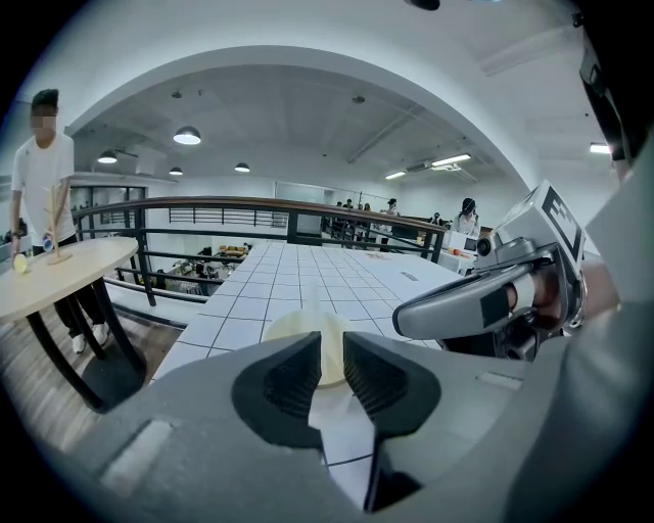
Q: How much more depth does pixel [424, 244] have than pixel [300, 303], in metres? Reply in plain English.
A: The range offset of pixel [424, 244] beyond pixel [300, 303] is 1.1 metres.
Q: Are the camera and pixel [351, 250] separated by more than 1.5 metres? Write 1 for yes and 0 for no.
A: 0
Q: how much further back is pixel [445, 155] compared to pixel [421, 289]
In metres, please. Reply in plain English.
A: Subtracting the depth of pixel [421, 289] from that of pixel [445, 155] gives 2.9 metres.
Q: whats closer to the camera pixel [465, 256] or pixel [464, 179]
Reply in plain English.
A: Of pixel [465, 256] and pixel [464, 179], the camera is closer to pixel [465, 256].
Q: How far is pixel [300, 303] to pixel [424, 244], in metres? Reply in plain English.
A: The 3D distance between pixel [300, 303] and pixel [424, 244] comes to 1.5 metres.
